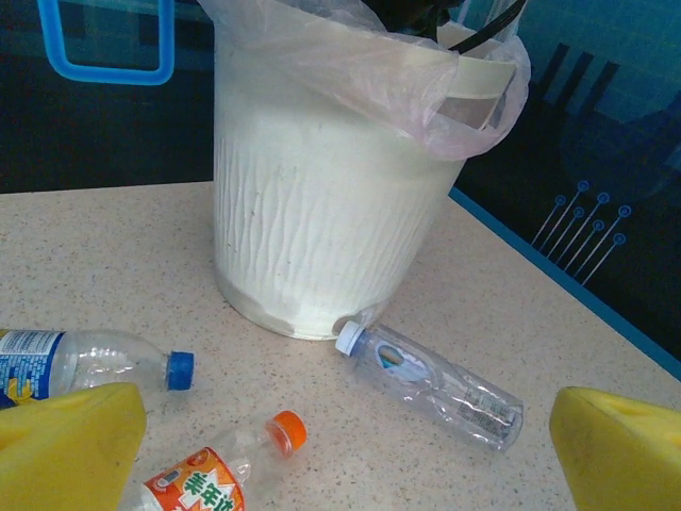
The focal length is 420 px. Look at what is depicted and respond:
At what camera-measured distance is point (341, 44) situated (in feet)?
0.81

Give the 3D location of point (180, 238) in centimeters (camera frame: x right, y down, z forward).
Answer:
(-20.0, -2.0, 51.8)

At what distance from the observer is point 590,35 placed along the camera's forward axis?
618mm

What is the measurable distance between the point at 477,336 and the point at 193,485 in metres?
0.37

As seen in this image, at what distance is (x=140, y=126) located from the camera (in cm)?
53.9

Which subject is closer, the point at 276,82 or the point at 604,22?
the point at 276,82

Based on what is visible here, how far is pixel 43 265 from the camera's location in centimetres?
43.0

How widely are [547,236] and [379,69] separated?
0.59 meters

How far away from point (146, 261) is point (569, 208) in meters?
0.64

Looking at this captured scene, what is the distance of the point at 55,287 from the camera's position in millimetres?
411

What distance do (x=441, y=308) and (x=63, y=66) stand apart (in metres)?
0.53

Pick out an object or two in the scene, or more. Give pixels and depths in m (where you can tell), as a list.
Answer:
- clear white-capped bottle (437, 383)
- orange-labelled bottle (203, 479): 0.254 m

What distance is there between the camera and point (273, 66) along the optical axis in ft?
0.90

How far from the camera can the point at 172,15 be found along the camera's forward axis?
484mm

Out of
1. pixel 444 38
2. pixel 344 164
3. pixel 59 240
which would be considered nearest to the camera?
pixel 344 164

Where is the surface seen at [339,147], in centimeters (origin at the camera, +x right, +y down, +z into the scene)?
(0.0, -7.6, 29.2)

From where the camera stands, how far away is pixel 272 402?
37.1 cm
